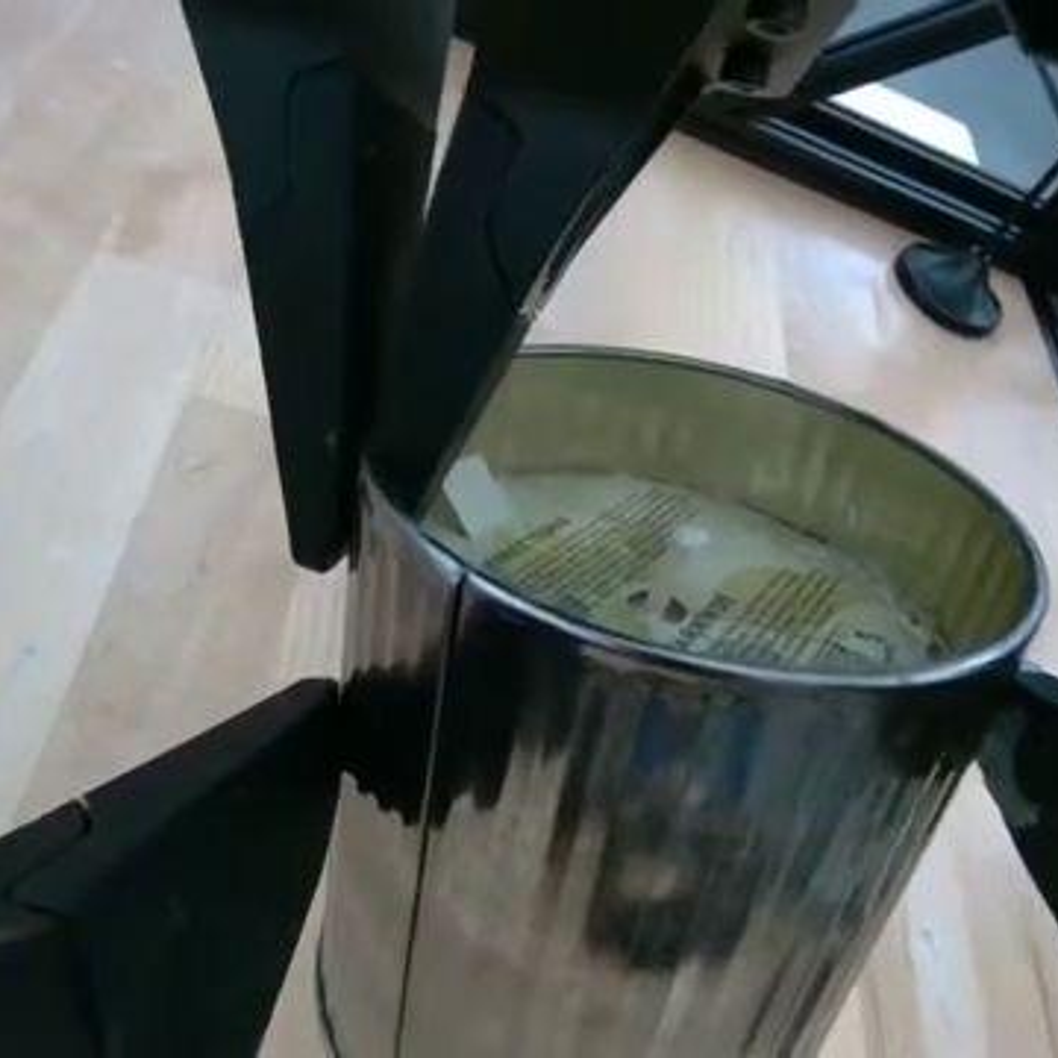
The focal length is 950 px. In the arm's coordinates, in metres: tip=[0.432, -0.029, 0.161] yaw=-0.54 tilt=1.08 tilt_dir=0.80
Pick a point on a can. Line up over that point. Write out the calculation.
Can: pixel (653, 780)
Where the gripper would land: (341, 1016)
Gap right in the image ≈ -0.011 m, ignoring height (the point only appears right of the landing spot because of the viewpoint)
Gap up in the image ≈ -0.018 m, ignoring height (the point only appears above the landing spot because of the viewpoint)
Image right, in the arm's axes = (cos(yaw), sin(yaw)) = (cos(-0.54), sin(-0.54)) = (0.858, -0.514)
Image up, in the arm's axes = (-sin(yaw), cos(yaw)) = (0.514, 0.858)
Move = gap right × image right + gap up × image up = -0.011 × (0.858, -0.514) + (-0.018) × (0.514, 0.858) = (-0.019, -0.010) m
New position = tip + move = (0.432, -0.029) + (-0.019, -0.010) = (0.413, -0.039) m
Distance to move = √((-0.019)² + (-0.010)²) = 0.021 m
Lined up to begin with (within 0.02 m)? 0.021 ≥ 0.02, so no
